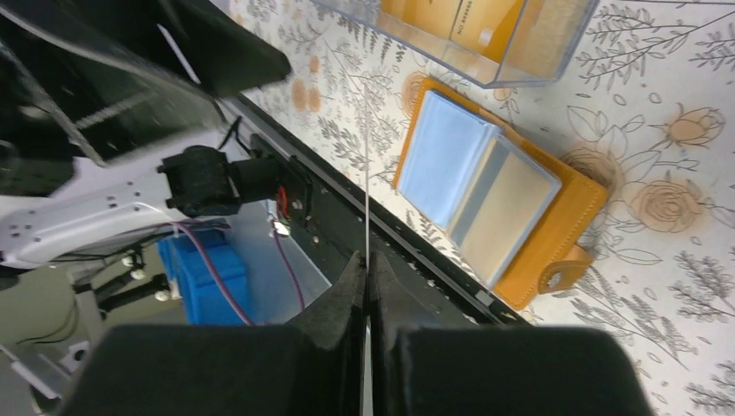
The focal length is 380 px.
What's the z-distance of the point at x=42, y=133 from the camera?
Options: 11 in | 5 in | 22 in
11 in

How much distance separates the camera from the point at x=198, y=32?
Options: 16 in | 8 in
8 in

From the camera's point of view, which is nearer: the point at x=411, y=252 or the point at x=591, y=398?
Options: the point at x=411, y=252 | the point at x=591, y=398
the point at x=591, y=398

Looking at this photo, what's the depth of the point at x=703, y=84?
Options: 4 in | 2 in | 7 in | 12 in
7 in

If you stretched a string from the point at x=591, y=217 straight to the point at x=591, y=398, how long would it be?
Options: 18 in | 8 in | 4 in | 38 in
8 in

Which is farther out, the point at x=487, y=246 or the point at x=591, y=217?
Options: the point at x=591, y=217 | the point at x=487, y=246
the point at x=487, y=246

